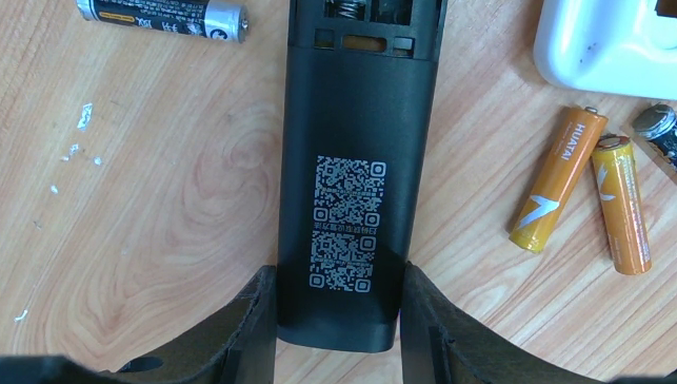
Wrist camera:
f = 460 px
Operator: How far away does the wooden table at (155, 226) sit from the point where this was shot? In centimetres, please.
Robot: Approximately 14.7 centimetres.
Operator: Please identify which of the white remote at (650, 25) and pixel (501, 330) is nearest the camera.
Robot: That would be the white remote at (650, 25).
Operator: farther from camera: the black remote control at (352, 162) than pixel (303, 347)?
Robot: Yes.
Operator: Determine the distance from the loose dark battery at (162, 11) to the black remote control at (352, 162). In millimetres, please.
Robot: 62 millimetres
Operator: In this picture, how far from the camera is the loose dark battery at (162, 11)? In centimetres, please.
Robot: It's roughly 11.9 centimetres from the lens.
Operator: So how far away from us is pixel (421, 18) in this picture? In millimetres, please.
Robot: The depth is 110 millimetres.
